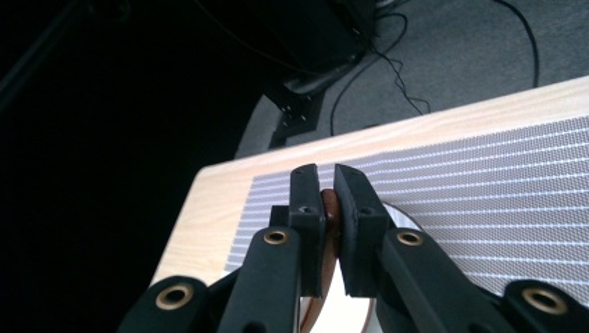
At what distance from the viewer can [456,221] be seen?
10.13 inches

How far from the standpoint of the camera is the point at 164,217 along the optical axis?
1.155 meters

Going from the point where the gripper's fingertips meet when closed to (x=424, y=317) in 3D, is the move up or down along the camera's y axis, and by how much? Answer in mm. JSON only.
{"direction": "down", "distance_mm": 18}

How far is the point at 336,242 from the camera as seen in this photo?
0.088 meters

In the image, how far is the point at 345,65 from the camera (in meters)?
1.634

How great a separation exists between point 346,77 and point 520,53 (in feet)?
2.466

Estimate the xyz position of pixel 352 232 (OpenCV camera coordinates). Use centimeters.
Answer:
(1.5, 1.7, 7.8)

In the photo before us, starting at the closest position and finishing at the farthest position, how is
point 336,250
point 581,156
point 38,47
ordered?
point 336,250
point 581,156
point 38,47

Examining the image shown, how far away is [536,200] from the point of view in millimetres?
227

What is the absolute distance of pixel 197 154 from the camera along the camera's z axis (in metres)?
1.325

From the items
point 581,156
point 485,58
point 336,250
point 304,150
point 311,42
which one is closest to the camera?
point 336,250

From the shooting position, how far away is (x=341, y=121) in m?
1.433

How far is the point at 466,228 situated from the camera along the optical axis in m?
0.250

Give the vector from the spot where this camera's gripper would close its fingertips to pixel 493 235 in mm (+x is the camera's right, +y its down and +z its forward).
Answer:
(147, 47, 122)

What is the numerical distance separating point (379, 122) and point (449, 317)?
4.232ft

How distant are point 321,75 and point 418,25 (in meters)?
0.548

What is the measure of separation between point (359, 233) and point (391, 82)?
1.398 meters

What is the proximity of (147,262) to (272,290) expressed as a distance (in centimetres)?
118.8

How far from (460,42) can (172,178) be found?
1.280 metres

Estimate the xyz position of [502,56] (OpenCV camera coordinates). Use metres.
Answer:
(0.736, -0.390, 1.059)

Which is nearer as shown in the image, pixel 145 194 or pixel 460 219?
pixel 460 219

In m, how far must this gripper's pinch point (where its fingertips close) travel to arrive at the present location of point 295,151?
0.339

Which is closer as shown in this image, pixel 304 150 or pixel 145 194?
pixel 304 150

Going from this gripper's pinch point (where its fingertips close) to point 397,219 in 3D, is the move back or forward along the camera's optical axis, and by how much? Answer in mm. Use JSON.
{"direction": "forward", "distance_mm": 153}

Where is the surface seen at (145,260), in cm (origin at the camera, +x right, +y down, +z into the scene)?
(-52.8, 33.4, 106.6)

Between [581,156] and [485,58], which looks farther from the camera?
[485,58]

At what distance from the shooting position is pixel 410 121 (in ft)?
1.119
